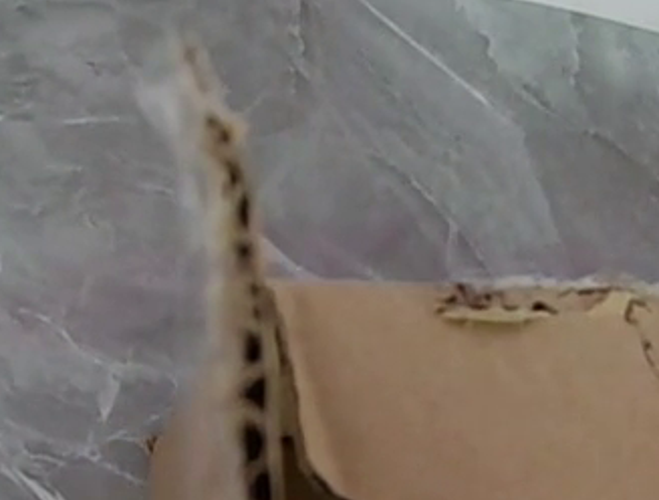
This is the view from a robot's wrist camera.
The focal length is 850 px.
range to pixel (462, 210): 34 centimeters
which nearer pixel (520, 154) or the torn brown corrugated-cardboard express box @ (587, 478): the torn brown corrugated-cardboard express box @ (587, 478)
lens-to-pixel (373, 140) distance: 34 centimeters
